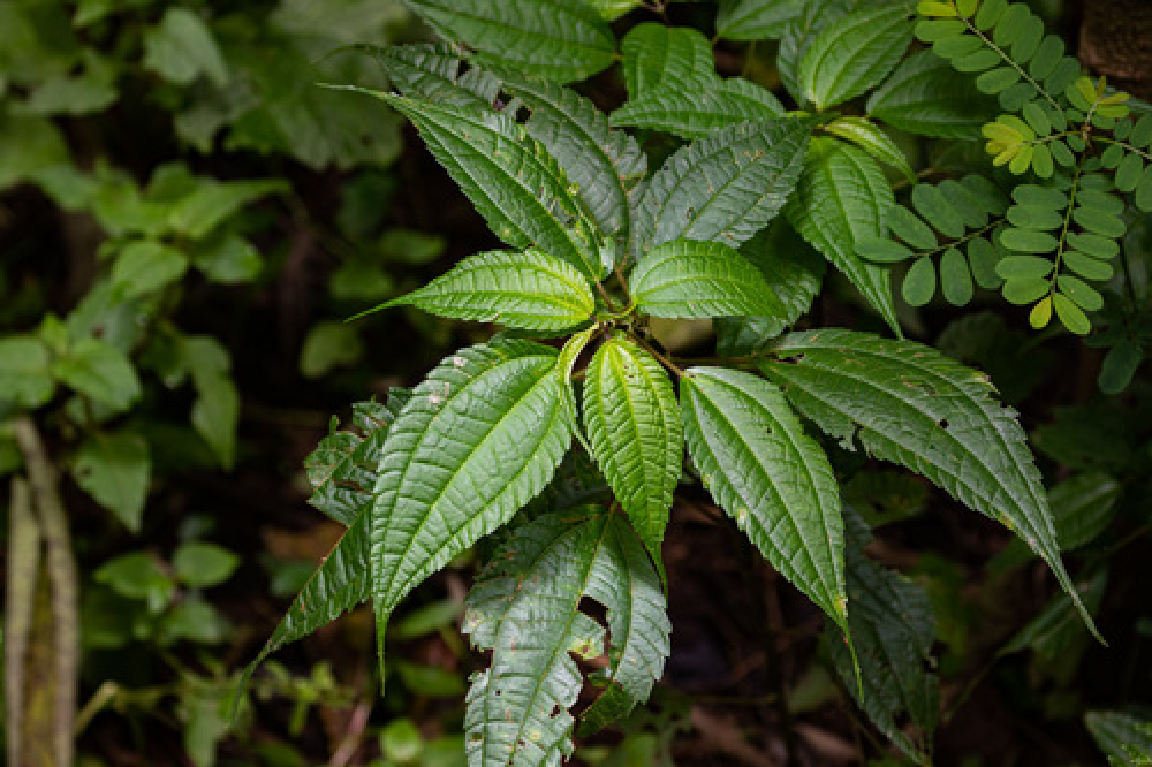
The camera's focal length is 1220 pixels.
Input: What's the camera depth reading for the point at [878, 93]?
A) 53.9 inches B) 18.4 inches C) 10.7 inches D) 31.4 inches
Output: B) 18.4 inches
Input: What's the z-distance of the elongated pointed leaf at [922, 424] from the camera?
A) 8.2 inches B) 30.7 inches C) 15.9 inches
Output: C) 15.9 inches
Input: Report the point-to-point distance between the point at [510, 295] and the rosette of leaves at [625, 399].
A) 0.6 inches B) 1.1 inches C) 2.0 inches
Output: C) 2.0 inches
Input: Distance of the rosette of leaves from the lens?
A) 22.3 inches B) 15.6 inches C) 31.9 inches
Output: B) 15.6 inches
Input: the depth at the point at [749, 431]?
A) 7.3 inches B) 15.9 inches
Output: B) 15.9 inches
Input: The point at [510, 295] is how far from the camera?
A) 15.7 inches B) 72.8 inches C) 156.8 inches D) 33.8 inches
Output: A) 15.7 inches
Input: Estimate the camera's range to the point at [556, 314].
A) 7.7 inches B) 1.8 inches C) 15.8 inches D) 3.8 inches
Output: C) 15.8 inches
